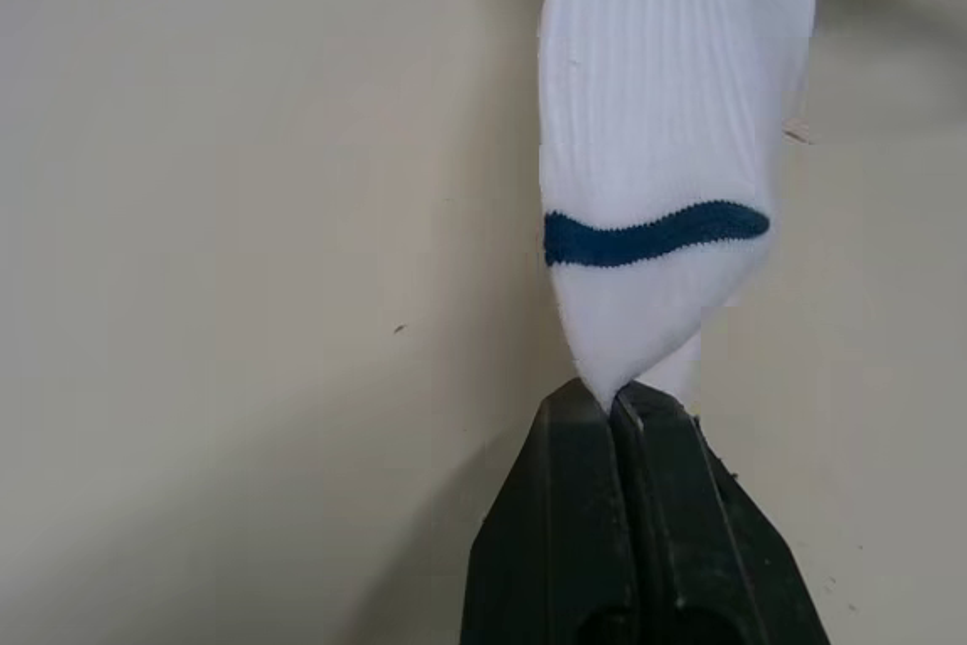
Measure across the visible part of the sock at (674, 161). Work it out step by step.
Actual size ≈ 3.9 cm
Edges: (542, 139), (770, 177)
Apparent size = √((770 − 542)² + (177 − 139)²) = 231 px
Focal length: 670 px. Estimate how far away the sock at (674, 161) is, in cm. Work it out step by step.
Distance = focal length × actual size ÷ apparent size = 670 × 3.9 ÷ 231 = 11.3 cm
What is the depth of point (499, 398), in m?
0.117
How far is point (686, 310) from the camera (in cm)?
9.3
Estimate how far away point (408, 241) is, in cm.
13.4
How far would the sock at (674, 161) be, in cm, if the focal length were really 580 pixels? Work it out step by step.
Distance = focal length × actual size ÷ apparent size = 580 × 3.9 ÷ 231 = 9.8 cm
